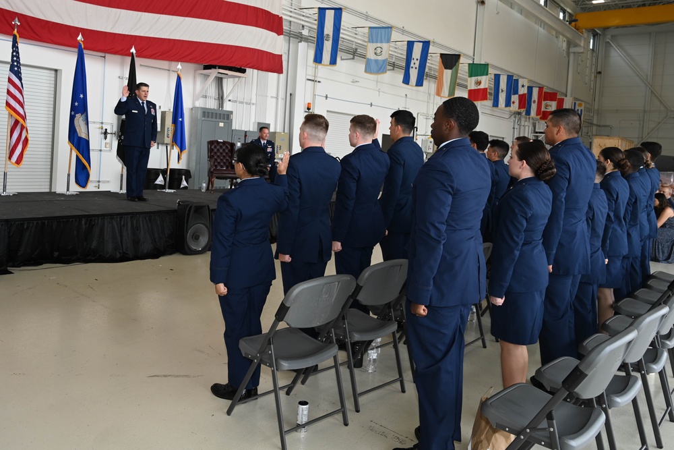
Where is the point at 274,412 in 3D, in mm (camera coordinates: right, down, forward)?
(-329, 988, 2943)

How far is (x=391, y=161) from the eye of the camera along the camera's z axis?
158 inches

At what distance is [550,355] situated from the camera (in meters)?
3.46

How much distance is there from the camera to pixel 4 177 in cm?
691

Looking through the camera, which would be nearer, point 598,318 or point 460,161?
point 460,161

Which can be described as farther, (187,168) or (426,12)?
(426,12)

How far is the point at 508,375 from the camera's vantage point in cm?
305

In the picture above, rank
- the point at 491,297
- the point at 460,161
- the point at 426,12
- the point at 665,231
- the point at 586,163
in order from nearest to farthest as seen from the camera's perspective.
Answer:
the point at 460,161 < the point at 491,297 < the point at 586,163 < the point at 665,231 < the point at 426,12

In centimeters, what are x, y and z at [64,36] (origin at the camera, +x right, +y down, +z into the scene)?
(-383, -265, 784)

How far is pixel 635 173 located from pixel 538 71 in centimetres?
1703

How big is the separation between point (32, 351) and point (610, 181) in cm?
416

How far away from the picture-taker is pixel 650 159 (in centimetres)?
554

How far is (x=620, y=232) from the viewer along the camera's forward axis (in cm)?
425

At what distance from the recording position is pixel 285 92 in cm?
1165

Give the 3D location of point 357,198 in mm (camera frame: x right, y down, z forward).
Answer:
(140, -179, 3791)

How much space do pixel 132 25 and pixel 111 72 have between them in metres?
0.95

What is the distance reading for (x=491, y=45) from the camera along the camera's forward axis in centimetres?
1716

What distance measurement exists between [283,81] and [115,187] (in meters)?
4.09

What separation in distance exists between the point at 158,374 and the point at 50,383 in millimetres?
575

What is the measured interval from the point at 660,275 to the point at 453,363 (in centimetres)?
343

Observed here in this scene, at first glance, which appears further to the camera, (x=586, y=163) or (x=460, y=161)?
(x=586, y=163)

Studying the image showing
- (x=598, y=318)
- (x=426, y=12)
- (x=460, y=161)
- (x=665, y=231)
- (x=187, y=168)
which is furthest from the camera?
(x=426, y=12)

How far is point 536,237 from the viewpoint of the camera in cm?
287
